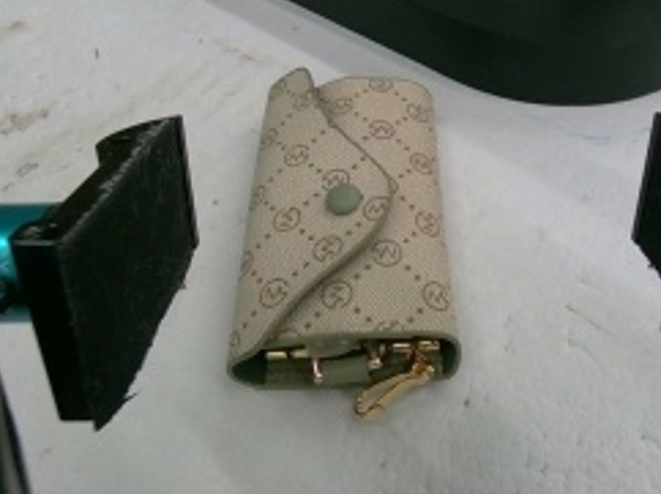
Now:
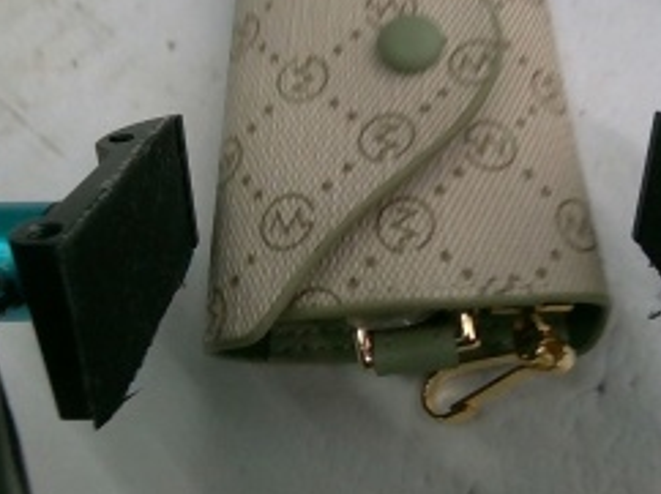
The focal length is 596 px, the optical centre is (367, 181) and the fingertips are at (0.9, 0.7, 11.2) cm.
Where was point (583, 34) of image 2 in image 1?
[469, 190]
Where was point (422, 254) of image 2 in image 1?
[344, 309]
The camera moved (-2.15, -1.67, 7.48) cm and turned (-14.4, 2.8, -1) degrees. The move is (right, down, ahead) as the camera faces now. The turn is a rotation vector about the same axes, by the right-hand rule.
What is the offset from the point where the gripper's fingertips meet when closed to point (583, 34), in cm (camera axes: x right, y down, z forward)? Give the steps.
Same point in image 1: (469, 190)
Lens distortion: small
Without the rotation = (469, 190) rotated by (14.4, -2.8, 1) degrees = (443, 40)
Parallax in x = 443 - 583 = -140 px
Pixels from centre = 443 - 367 = 76 px
Depth = (focal length * move right - pixels from centre * move ahead) / parallax = (596 * (-2.15) - 76 * 7.48) / (-140) = (-1281.4 - 568.48) / (-140) = -1849.88 / (-140) = 13.2 cm
Right of the camera = (x - centre x) * depth / focal length = (583 - 367) * 13.2 / 596 = 4.8 cm
Down from the camera = (y - centre y) * depth / focal length = (34 - 181) * 13.2 / 596 = -3.3 cm
Offset = (right, down, depth) - fingertips = (4.8, -3.3, 13.2) - (0.9, 0.7, 11.2) = (3.9, -4.0, 2.0) cm
Between the fingers? no
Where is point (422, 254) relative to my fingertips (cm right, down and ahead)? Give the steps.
Same point in image 1: (344, 309)
Lens distortion: small
Without the rotation = (344, 309) rotated by (14.4, -2.8, 1) degrees = (315, 157)
Parallax in x = 315 - 422 = -107 px
Pixels from centre = 315 - 367 = -52 px
Depth = (focal length * move right - pixels from centre * move ahead) / parallax = (596 * (-2.15) - (-52) * 7.48) / (-107) = (-1281.4 - (-388.96)) / (-107) = -892.44 / (-107) = 8.3 cm
Right of the camera = (x - centre x) * depth / focal length = (422 - 367) * 8.3 / 596 = 0.8 cm
Down from the camera = (y - centre y) * depth / focal length = (254 - 181) * 8.3 / 596 = 1.0 cm
Offset = (right, down, depth) - fingertips = (0.8, 1.0, 8.3) - (0.9, 0.7, 11.2) = (-0.1, 0.3, -2.9) cm
Between the fingers? maybe
